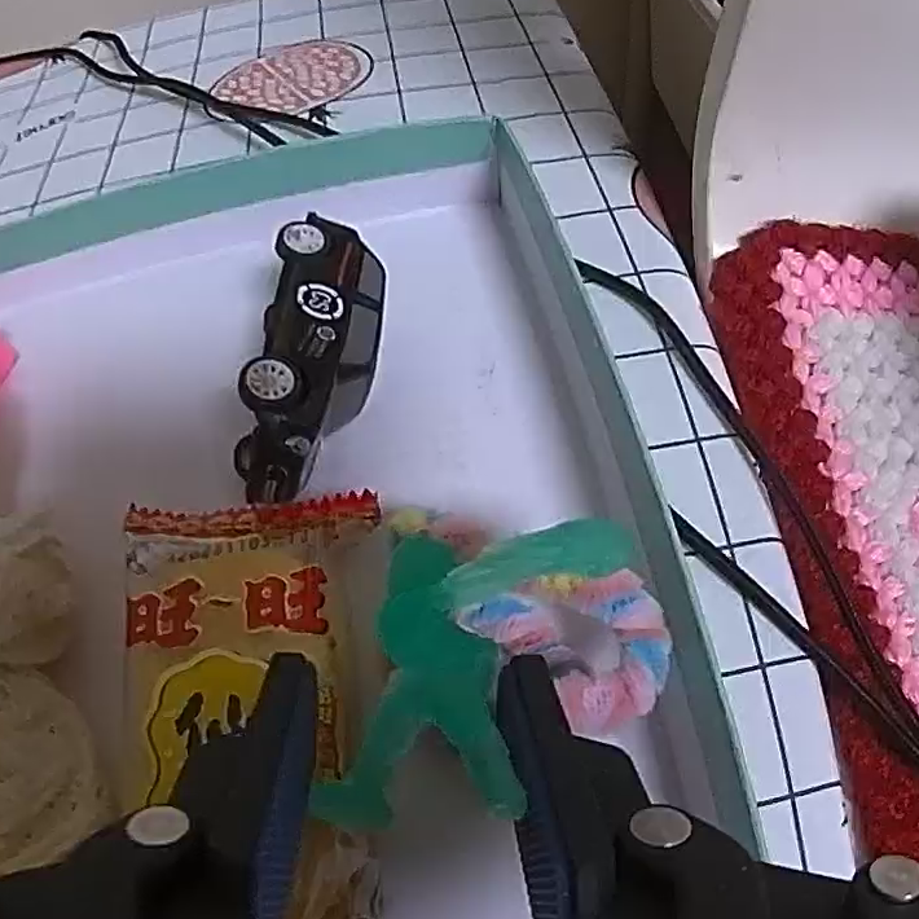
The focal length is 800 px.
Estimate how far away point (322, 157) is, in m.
0.217
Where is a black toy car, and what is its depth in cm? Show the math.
Position in the image: (308, 382)
Edges: (262, 353), (371, 382)
Size in the image = √((371 − 262)² + (382 − 353)²) = 113 px
Actual size ≈ 2.5 cm
Distance from the camera = focal length × actual size / size in the image = 800 × 2.5 / 113 = 17.7 cm
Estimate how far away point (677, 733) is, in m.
0.138
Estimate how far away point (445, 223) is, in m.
0.229
